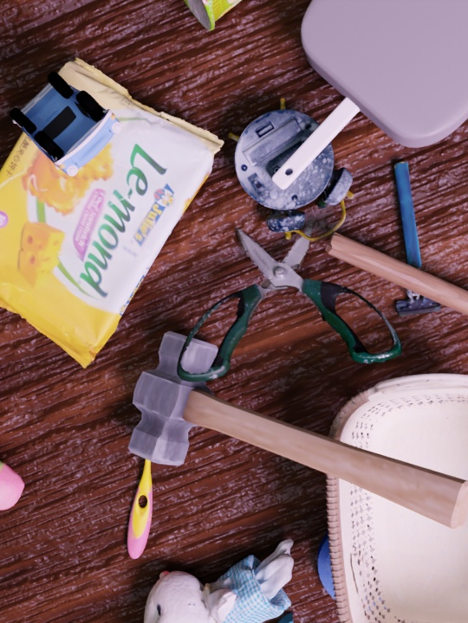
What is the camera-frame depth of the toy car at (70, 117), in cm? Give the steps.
Opposite edges: (38, 93), (97, 154)
Real size across the view ≈ 6.6 cm
Size in pixels = √((97 − 38)² + (154 − 93)²) = 85 px
Focal length ≈ 800 px
Distance = focal length × real size / size in pixels = 800 × 6.6 / 85 = 62.1 cm
